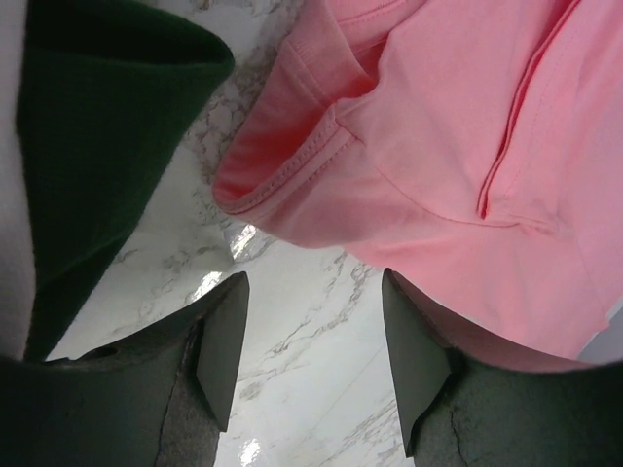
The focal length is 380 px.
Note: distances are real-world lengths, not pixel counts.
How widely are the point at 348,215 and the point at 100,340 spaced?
0.335 ft

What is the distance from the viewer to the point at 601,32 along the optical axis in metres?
0.188

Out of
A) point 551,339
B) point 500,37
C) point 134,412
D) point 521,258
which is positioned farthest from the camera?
point 551,339

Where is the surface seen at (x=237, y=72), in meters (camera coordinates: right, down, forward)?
(-0.025, -0.050, 0.117)

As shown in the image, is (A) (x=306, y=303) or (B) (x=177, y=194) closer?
(B) (x=177, y=194)

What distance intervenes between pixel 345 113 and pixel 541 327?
0.391 metres

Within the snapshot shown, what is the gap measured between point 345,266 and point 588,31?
161mm

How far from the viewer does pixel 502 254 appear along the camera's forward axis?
26.0 centimetres

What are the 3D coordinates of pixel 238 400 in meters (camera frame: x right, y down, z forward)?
(-0.041, 0.088, 0.201)

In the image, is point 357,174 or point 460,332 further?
point 357,174

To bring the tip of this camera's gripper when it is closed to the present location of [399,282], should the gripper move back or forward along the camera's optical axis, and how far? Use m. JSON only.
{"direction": "back", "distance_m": 0.021}

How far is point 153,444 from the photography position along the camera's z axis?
0.068 m

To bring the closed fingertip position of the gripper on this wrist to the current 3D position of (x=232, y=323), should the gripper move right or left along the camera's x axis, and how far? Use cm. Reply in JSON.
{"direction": "left", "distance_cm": 2.5}

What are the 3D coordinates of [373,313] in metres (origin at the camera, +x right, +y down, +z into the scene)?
(0.033, 0.047, 0.225)

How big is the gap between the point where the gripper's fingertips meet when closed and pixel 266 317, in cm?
4.3

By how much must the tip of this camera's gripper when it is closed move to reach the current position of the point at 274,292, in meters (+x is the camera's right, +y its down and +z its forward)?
(-0.018, 0.008, 0.025)

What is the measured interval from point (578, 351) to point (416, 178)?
592mm

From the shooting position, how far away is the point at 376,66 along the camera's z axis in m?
0.130

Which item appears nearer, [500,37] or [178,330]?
[178,330]

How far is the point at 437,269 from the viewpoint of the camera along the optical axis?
222 millimetres

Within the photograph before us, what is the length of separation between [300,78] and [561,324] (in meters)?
0.457

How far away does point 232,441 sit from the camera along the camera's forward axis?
0.218 metres

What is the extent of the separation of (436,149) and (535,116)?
7.0cm

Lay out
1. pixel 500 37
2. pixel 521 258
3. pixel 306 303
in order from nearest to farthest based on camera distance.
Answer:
1. pixel 500 37
2. pixel 306 303
3. pixel 521 258

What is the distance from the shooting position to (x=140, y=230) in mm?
126

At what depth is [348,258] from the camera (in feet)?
0.619

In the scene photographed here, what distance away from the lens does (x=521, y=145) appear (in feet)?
0.620
